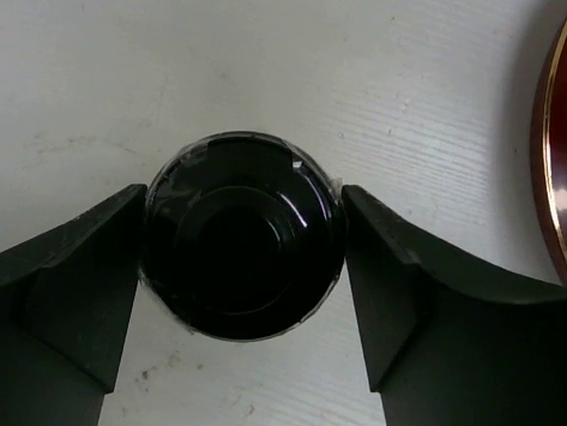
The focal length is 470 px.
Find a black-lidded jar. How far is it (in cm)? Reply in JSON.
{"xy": [243, 252], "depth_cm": 11.9}
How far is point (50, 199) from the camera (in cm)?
23.7
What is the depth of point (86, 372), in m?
0.098
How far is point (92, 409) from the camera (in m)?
0.102
